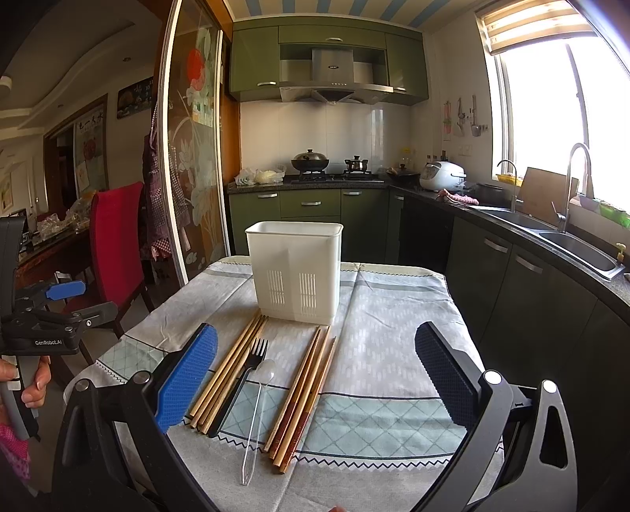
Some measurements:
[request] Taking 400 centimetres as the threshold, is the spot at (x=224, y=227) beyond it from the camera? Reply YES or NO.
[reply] NO
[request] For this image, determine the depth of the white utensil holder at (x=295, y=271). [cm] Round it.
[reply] 36 centimetres
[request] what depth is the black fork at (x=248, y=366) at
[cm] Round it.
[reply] 30 centimetres
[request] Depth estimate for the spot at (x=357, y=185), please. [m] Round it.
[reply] 1.80 metres
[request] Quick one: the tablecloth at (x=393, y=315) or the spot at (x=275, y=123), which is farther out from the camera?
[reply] the spot at (x=275, y=123)
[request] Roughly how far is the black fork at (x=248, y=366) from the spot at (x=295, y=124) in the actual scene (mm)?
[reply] 2268 millimetres
